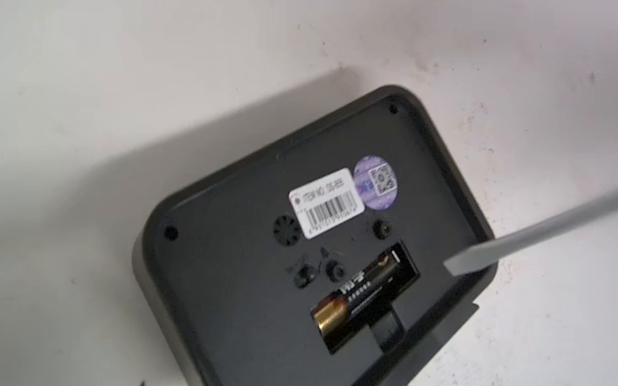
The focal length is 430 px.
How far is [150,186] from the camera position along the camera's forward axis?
0.185 metres

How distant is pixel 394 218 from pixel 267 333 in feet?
0.245

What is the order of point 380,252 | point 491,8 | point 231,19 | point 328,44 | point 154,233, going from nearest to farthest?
point 154,233, point 380,252, point 231,19, point 328,44, point 491,8

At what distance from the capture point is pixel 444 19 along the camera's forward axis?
0.305 m

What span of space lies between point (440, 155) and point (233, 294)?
119 millimetres

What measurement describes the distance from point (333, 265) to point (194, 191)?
0.200 ft

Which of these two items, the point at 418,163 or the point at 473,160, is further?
the point at 473,160

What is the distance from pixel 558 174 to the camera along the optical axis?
0.321m

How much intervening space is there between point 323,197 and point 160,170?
73 millimetres

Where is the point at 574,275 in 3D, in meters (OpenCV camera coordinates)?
(0.174, 0.050, 0.304)

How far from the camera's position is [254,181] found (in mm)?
169

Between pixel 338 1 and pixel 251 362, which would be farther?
pixel 338 1

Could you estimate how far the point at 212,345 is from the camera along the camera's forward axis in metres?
0.149

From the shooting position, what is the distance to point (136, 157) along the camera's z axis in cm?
18.5

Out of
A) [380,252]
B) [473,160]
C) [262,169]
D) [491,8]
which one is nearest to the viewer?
[262,169]

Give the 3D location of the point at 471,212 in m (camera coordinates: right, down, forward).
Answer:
(0.077, 0.008, 0.215)

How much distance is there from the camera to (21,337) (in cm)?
15.3

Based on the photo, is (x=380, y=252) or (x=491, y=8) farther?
(x=491, y=8)

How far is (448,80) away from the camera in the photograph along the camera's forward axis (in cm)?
29.1

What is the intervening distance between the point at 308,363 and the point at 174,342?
0.049 m

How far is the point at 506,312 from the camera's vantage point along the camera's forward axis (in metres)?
0.267

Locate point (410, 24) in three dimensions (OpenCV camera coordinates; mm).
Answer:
(66, -106, 287)

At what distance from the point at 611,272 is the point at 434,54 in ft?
0.623
